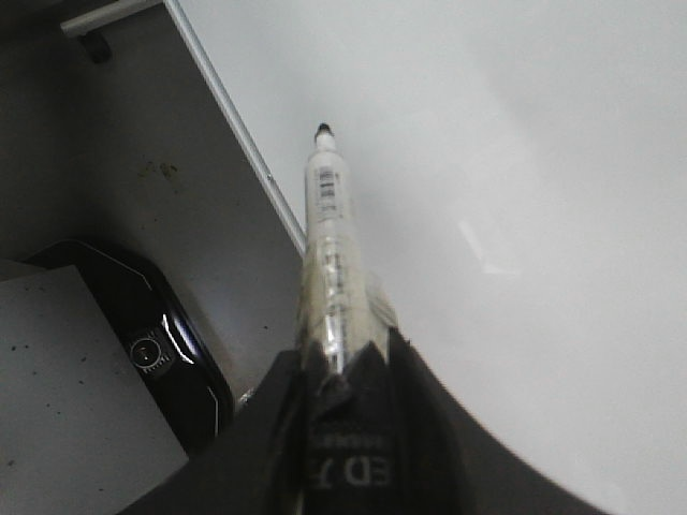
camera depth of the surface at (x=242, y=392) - 107.9cm
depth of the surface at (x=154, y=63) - 114.2cm
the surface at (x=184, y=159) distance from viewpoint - 112.7cm
